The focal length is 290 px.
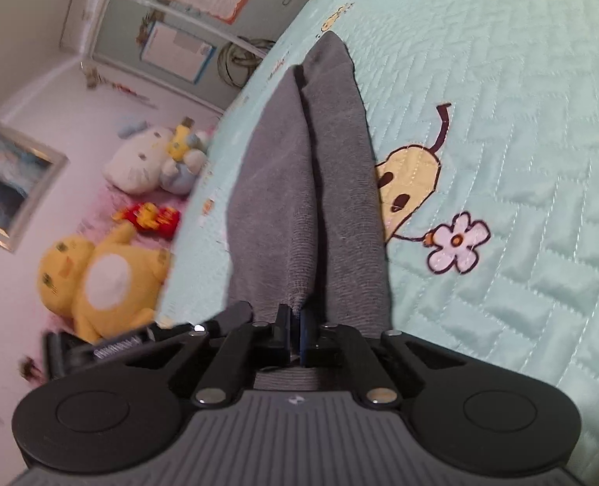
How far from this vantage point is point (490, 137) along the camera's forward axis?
0.385ft

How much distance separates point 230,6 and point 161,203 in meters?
1.659

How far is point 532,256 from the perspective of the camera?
0.084 m

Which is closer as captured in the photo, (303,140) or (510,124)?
(510,124)

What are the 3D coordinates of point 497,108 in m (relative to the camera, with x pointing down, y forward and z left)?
(-0.072, 0.116, -0.106)

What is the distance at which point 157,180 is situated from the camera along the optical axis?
1399 millimetres

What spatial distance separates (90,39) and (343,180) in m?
3.032

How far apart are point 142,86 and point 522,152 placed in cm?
281.0

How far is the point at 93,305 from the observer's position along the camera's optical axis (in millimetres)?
878

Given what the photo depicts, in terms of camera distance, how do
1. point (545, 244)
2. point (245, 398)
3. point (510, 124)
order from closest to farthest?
point (245, 398) → point (545, 244) → point (510, 124)

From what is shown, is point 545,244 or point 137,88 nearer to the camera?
point 545,244

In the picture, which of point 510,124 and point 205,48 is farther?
point 205,48

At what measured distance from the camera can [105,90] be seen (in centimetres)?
178.8

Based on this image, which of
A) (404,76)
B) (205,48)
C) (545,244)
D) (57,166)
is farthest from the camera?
(205,48)

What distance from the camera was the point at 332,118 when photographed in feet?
0.806

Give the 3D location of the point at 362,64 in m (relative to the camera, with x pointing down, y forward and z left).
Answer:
(-0.205, 0.284, -0.072)

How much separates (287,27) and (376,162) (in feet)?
7.709

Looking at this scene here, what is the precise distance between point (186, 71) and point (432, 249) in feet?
8.952

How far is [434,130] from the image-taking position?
0.155m

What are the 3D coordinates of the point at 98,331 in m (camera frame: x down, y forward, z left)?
(0.336, 0.881, 0.769)

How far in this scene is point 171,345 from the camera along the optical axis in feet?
0.257

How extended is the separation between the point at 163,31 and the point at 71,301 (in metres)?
2.223

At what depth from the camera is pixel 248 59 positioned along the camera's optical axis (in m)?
2.076
